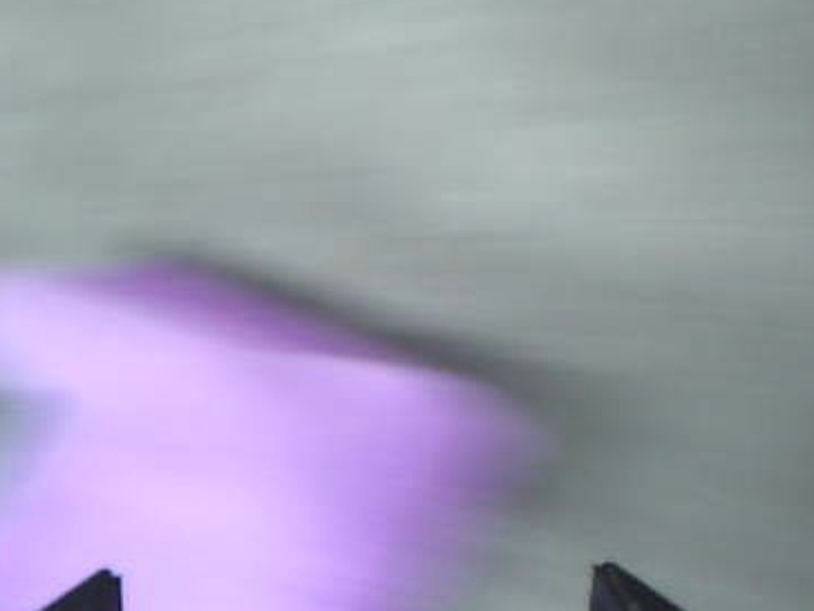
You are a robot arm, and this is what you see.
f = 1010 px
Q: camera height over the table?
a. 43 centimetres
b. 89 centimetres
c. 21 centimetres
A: c
